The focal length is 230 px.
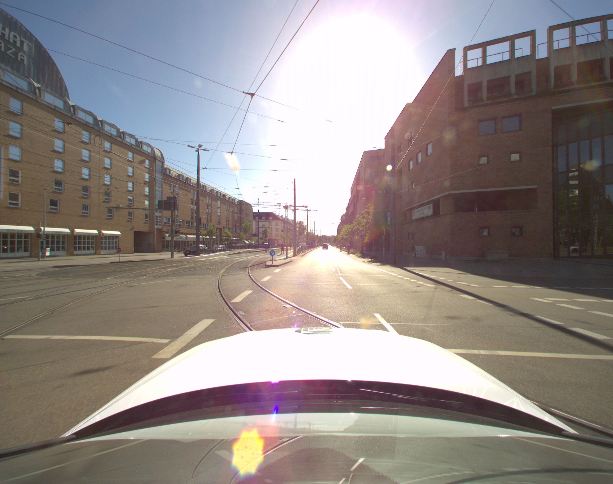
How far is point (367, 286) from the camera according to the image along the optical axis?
8737mm

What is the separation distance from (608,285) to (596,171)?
16.0 metres

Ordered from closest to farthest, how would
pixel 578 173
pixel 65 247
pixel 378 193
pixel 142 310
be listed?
pixel 142 310, pixel 578 173, pixel 65 247, pixel 378 193

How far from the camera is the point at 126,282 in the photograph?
395 inches

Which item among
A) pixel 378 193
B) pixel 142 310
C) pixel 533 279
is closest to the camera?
pixel 142 310

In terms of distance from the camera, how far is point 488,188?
21015 millimetres

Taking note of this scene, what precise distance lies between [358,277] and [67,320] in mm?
10107

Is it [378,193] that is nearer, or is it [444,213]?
[444,213]

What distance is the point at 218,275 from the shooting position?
12100 millimetres

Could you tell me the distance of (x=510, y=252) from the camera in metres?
19.1

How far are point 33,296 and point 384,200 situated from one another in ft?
157

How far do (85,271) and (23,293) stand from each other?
345 inches

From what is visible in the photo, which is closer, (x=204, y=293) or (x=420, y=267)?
(x=204, y=293)

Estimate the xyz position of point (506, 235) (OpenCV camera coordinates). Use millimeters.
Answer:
(17544, -406, 20530)

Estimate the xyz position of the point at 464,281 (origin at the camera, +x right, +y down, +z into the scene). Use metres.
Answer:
(7.01, 1.83, 10.43)

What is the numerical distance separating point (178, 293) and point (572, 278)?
17517mm

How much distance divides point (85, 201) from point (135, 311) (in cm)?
4276

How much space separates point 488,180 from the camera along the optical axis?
21013 mm

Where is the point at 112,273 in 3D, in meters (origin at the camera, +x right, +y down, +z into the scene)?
(-12.18, 1.96, 14.08)

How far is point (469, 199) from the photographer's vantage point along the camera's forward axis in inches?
974

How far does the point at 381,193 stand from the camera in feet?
157

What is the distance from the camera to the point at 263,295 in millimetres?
7183
